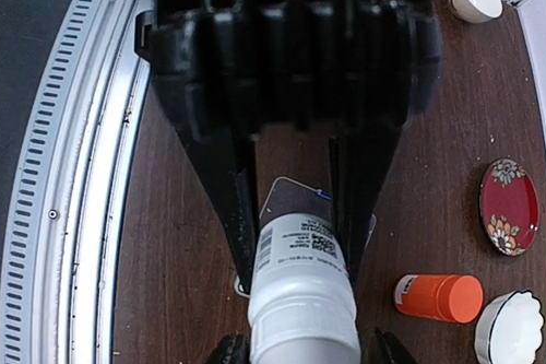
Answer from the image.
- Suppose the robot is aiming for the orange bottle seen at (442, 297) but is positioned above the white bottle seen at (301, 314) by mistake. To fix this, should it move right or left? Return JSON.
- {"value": "right"}
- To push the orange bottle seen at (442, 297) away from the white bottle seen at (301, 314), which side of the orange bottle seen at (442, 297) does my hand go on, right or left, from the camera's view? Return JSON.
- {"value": "left"}
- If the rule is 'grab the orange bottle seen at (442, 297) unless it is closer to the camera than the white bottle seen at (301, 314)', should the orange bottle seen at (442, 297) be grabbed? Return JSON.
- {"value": "yes"}
